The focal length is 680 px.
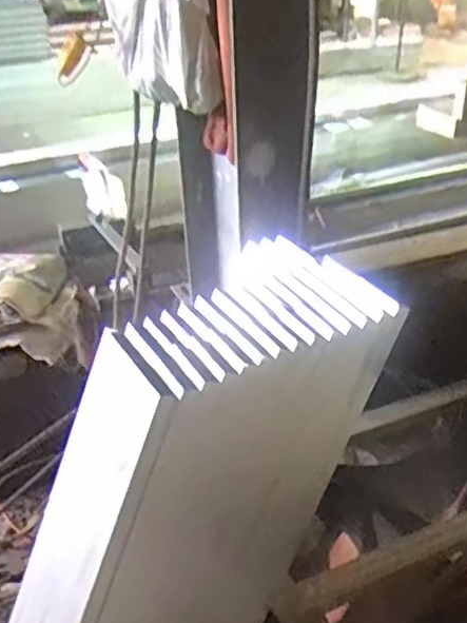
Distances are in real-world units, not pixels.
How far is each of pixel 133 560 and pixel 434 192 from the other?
2.227 metres

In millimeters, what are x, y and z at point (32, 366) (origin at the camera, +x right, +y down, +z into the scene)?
(-472, 136, 1651)

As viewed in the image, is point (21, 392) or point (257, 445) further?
point (21, 392)

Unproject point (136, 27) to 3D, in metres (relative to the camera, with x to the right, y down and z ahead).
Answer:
(-0.125, -0.371, 0.970)

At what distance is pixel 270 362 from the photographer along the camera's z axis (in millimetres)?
696

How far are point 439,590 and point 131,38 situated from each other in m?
1.148

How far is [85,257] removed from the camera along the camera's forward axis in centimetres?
192.0

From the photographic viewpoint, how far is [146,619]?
78.7 centimetres

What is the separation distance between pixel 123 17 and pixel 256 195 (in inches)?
11.55

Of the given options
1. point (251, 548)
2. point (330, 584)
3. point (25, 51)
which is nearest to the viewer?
point (251, 548)

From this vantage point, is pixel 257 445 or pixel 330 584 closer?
pixel 257 445

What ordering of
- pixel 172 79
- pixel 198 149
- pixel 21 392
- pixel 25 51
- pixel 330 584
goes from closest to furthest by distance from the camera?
pixel 330 584
pixel 172 79
pixel 198 149
pixel 21 392
pixel 25 51

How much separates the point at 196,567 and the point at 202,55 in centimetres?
65.8

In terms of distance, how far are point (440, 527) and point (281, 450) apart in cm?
36.3

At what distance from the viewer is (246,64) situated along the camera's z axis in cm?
93.7

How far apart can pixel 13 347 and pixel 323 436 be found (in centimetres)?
103.4

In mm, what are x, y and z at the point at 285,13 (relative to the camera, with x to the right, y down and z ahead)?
(68, -368, 899)

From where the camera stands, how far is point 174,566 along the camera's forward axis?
0.764 meters

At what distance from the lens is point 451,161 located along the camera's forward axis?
2.612m

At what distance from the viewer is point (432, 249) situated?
59.55 inches

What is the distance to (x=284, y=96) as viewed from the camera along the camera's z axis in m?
0.942

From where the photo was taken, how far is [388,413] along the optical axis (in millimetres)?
1200
